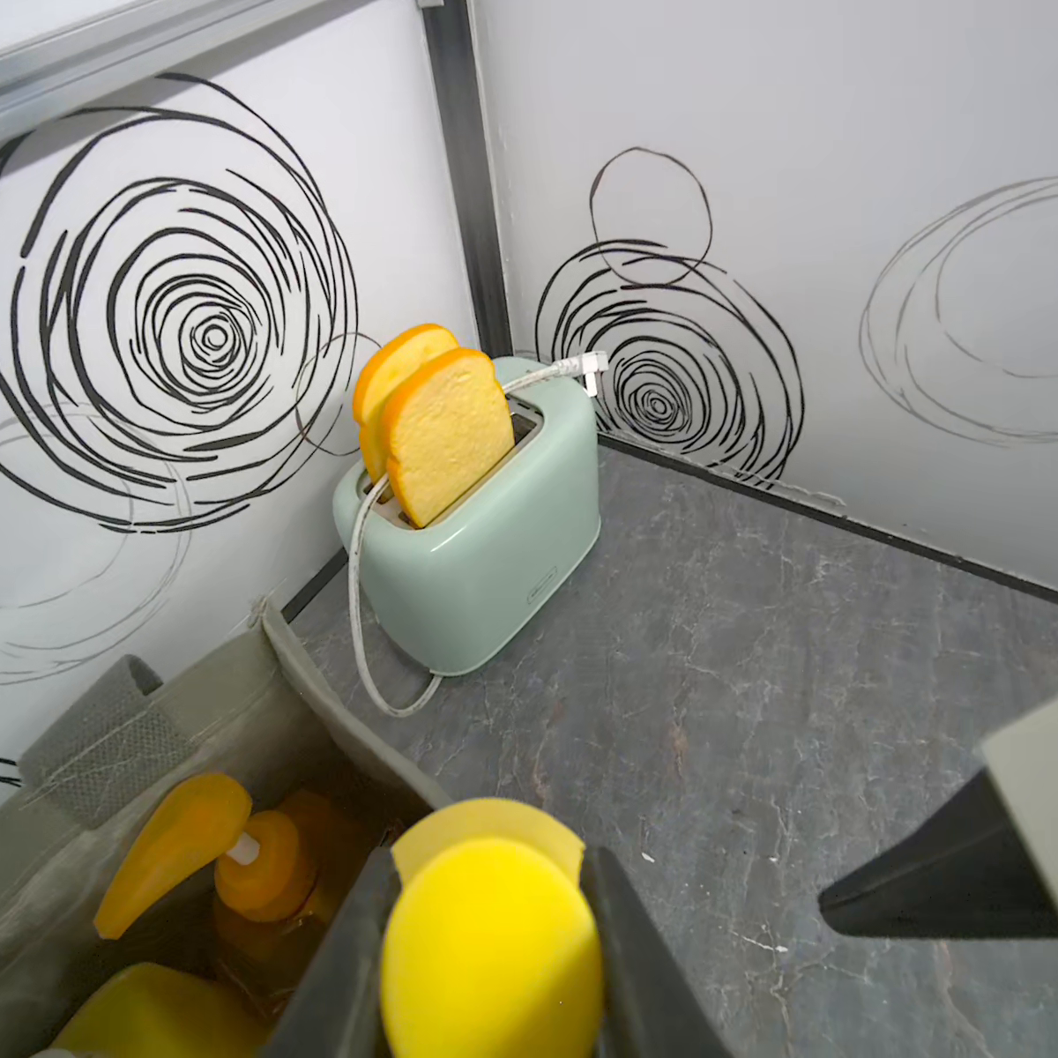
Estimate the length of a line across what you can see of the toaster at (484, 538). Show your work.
Physical span ≈ 22.4 cm
Edge pixels: (377, 620), (597, 452)
Span in pixels = √((597 - 377)² + (620 - 452)²) = 277 px
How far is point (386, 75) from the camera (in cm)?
51.5
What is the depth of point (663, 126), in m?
0.485
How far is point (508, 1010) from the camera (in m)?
0.070
